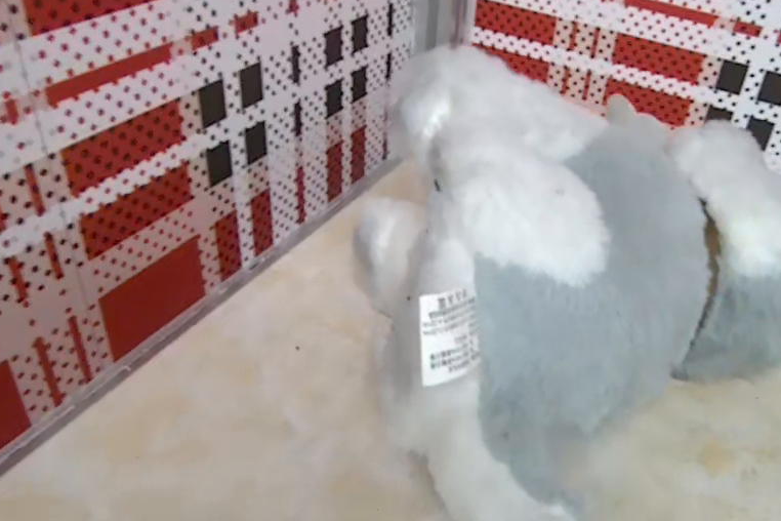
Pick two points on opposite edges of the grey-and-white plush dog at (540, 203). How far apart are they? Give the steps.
Real size ≈ 15.4 cm
Opposite edges: (432, 50), (667, 384)
Apparent size = sqrt((667 - 432)^2 + (384 - 50)^2) = 408 px
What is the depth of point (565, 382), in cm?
22.8
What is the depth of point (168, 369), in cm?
30.8
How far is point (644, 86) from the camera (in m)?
0.533
